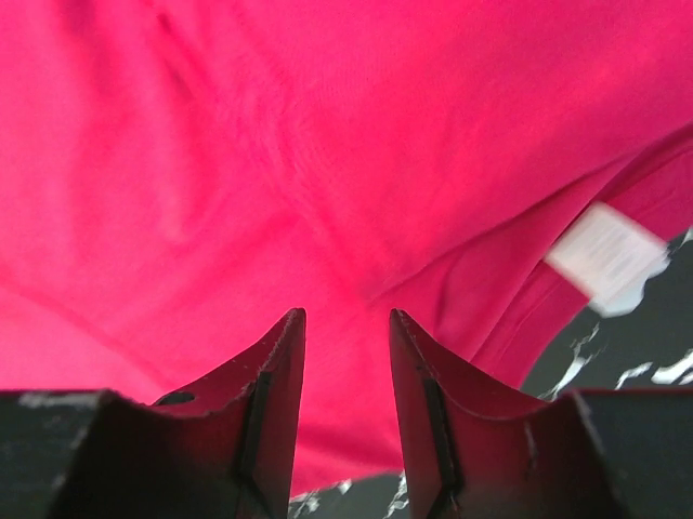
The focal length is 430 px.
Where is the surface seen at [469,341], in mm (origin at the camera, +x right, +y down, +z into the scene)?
(49, 32, 174)

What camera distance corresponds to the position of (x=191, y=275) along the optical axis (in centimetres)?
18.5

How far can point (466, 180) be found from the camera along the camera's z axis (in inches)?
5.89

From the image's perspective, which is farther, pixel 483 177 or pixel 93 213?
pixel 93 213

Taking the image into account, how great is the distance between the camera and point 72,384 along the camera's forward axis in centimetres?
22.1

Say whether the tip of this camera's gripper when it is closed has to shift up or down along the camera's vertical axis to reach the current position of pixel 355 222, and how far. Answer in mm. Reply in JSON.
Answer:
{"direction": "up", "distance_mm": 35}

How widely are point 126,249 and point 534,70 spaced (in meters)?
0.174

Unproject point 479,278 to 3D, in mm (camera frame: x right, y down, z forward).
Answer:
(50, 5, 164)

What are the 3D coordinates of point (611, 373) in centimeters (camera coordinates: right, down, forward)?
(11.3, 4.7, 18.2)

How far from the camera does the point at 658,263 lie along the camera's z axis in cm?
16.0

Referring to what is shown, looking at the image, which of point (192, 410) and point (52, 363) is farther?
point (52, 363)

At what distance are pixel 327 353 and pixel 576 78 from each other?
142 millimetres

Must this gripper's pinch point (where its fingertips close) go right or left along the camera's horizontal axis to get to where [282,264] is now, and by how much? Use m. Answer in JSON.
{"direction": "left", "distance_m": 0.027}

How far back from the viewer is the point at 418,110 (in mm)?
144

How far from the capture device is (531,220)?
0.152 meters

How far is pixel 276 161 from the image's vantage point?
157mm

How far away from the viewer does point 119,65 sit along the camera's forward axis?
0.500 ft

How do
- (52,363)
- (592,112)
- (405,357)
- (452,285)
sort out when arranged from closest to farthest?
(405,357) → (592,112) → (452,285) → (52,363)

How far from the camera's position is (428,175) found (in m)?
0.151

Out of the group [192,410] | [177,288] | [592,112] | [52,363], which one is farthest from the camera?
[52,363]

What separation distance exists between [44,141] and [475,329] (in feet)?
0.621

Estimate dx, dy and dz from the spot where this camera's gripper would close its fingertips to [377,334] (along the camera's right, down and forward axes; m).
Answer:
(0.013, 0.011, 0.034)

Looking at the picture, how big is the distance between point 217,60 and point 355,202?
6.9 cm

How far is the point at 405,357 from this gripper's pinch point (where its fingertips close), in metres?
0.044

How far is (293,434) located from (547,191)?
11.4 cm

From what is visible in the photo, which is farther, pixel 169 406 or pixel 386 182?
pixel 386 182

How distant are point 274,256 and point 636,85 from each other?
139 millimetres
